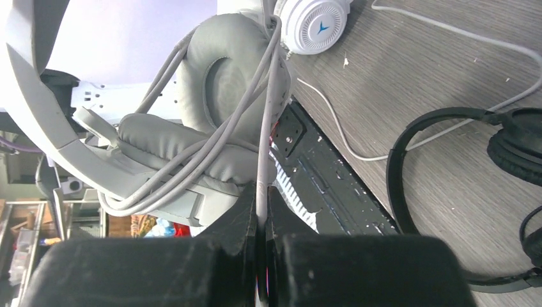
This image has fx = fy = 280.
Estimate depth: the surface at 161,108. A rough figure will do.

17 inches

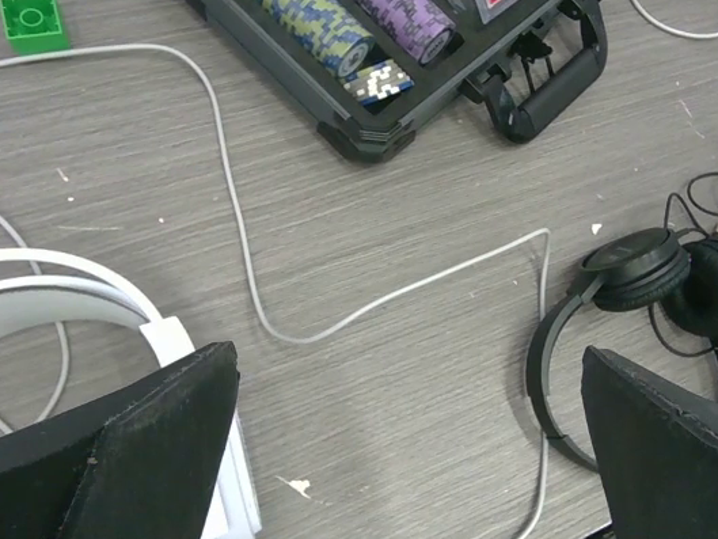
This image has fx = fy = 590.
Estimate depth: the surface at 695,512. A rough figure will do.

3 inches

